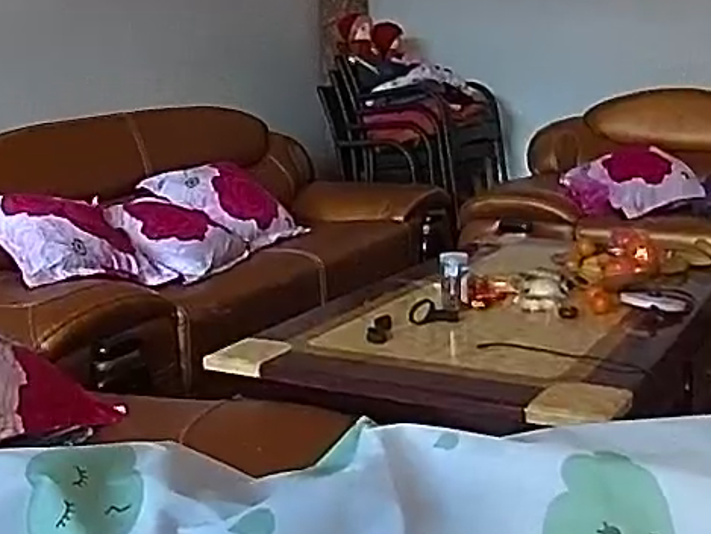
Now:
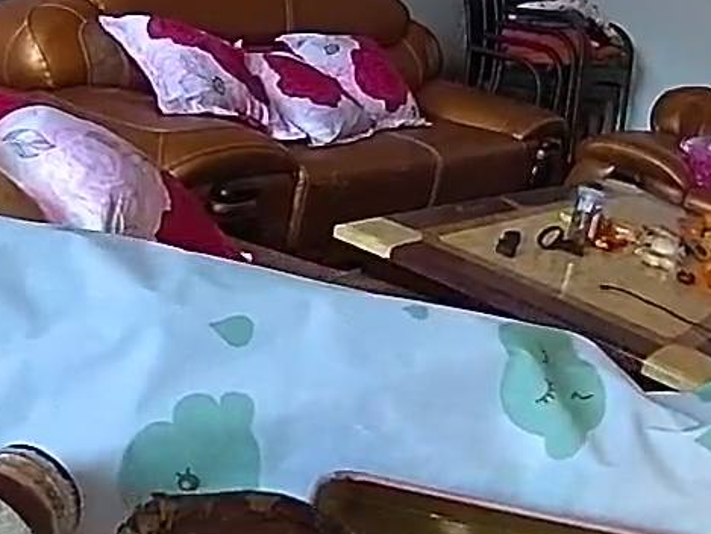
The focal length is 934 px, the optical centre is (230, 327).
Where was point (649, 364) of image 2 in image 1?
[532, 411]
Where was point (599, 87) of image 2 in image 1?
[472, 146]
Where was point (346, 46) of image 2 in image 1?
[206, 175]
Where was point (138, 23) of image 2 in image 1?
out of view
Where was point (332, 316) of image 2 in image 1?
out of view
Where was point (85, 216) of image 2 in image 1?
out of view
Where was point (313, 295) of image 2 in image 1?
out of view
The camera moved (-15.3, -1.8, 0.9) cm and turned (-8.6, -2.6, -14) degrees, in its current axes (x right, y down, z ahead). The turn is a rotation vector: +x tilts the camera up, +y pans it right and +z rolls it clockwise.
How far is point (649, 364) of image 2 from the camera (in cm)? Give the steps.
Same point in image 1: (532, 411)
Lens distortion: too large to triangulate
Estimated depth ~ 135.9 cm
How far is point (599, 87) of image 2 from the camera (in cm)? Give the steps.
Same point in image 1: (472, 146)
Lens distortion: too large to triangulate
Estimated depth ~ 389.8 cm
